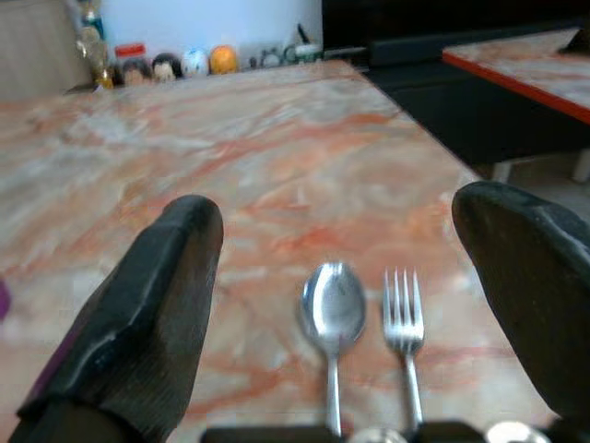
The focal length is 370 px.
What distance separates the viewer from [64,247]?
0.335 meters

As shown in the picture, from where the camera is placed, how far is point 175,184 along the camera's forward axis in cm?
41.6

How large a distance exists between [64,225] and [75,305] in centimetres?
12.6

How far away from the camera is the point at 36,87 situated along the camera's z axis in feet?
3.352

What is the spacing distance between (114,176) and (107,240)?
0.447 ft

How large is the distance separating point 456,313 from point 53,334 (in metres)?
0.269

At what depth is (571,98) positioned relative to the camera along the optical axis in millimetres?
509

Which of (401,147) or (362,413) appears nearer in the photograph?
(362,413)

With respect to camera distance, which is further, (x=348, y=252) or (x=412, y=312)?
(x=348, y=252)

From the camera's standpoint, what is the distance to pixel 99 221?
1.197 feet

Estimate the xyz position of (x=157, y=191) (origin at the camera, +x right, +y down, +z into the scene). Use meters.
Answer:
(-0.149, -0.031, 0.405)

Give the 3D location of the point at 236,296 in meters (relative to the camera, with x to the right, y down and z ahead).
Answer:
(-0.041, 0.055, 0.267)

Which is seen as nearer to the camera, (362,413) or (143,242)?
(143,242)

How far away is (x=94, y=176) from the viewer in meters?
0.451

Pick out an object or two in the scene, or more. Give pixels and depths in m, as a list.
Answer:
- spoon [335,309]: 0.229 m

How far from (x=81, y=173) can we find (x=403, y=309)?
418 millimetres

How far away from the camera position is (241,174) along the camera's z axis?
42.0 cm

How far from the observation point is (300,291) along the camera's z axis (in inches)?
10.46
